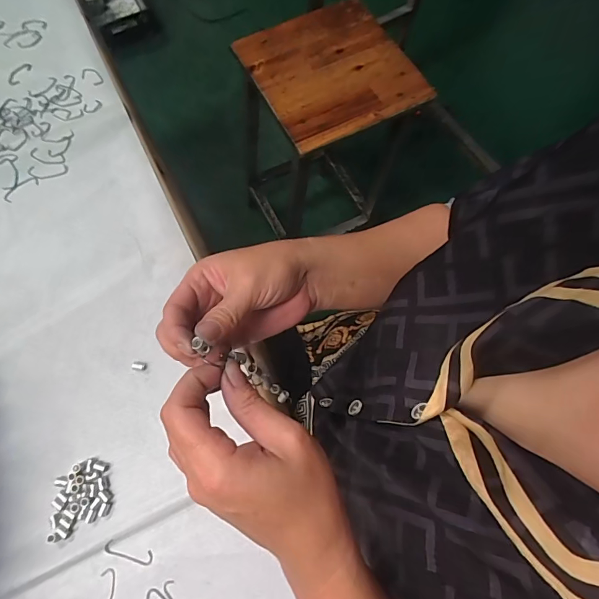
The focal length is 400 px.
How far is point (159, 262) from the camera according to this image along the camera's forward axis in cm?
45.5

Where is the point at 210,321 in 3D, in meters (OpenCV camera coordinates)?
(-0.054, 0.012, 0.239)

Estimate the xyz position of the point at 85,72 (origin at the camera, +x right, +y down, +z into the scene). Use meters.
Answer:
(-0.302, -0.322, 0.525)

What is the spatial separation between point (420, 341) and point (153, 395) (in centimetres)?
27.8

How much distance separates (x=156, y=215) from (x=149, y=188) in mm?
39

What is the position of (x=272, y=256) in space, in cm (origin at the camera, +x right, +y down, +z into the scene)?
(-1.9, -3.0, 26.9)

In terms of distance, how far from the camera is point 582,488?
0.183 meters

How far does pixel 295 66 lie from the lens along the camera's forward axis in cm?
76.0

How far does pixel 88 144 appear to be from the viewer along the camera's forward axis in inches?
19.41

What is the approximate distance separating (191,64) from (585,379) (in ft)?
5.104

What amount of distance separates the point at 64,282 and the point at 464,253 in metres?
0.419

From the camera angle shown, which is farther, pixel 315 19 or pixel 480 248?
pixel 315 19

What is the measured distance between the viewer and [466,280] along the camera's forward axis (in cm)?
27.9

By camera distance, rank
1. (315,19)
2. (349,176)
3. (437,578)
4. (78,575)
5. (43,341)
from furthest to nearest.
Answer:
(349,176) > (315,19) > (43,341) > (78,575) > (437,578)

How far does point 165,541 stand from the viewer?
15.01 inches

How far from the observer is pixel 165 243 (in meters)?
0.462

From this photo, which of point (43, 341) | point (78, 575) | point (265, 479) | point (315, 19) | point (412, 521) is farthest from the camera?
point (315, 19)

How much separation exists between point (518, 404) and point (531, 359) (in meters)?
0.034

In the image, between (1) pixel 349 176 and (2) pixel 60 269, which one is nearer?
(2) pixel 60 269

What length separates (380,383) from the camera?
303mm

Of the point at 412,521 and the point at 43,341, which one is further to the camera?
the point at 43,341

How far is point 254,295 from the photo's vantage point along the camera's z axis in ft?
0.837

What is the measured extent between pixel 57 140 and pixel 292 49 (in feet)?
1.625
